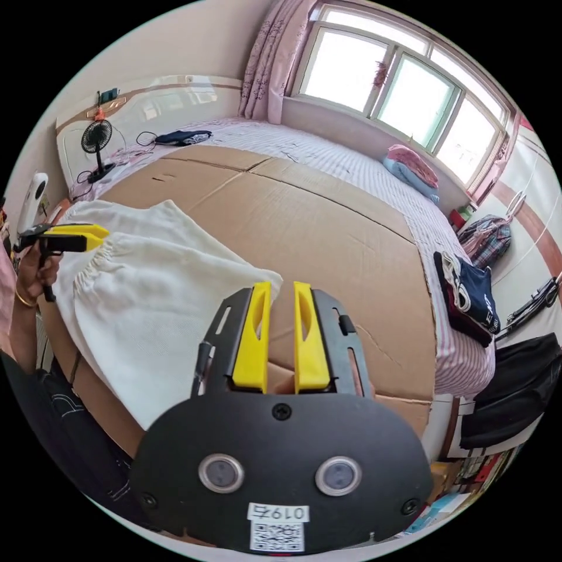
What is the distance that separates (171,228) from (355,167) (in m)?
1.599

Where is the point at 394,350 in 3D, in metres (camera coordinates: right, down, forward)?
(0.275, 0.161, 0.341)

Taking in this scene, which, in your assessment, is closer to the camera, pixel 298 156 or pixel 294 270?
pixel 294 270

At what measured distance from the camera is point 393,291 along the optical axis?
0.443 metres

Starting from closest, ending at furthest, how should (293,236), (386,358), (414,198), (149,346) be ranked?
(149,346) < (386,358) < (293,236) < (414,198)

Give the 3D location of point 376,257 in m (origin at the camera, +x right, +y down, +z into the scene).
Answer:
(0.311, -0.097, 0.506)

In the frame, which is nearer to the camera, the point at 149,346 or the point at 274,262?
the point at 149,346

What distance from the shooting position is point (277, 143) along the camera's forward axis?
1200mm

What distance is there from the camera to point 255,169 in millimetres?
686

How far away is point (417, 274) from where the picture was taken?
0.520m

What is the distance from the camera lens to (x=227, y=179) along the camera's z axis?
1.942 ft

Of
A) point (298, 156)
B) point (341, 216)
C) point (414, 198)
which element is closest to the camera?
point (341, 216)

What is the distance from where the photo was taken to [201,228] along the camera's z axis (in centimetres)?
38.4

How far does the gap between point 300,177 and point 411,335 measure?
81.3 centimetres

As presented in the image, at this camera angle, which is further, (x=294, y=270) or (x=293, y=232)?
(x=293, y=232)

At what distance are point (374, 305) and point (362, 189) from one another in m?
0.796

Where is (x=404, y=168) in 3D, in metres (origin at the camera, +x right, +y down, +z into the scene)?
(1.531, -1.502, 1.435)

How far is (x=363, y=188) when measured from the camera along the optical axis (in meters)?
0.942

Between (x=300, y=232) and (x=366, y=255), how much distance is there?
0.233m

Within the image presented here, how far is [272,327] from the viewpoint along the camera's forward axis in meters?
0.314

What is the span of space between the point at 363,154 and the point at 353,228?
2451 millimetres

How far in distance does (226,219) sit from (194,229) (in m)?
0.110

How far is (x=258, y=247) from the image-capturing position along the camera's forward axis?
42.1 cm
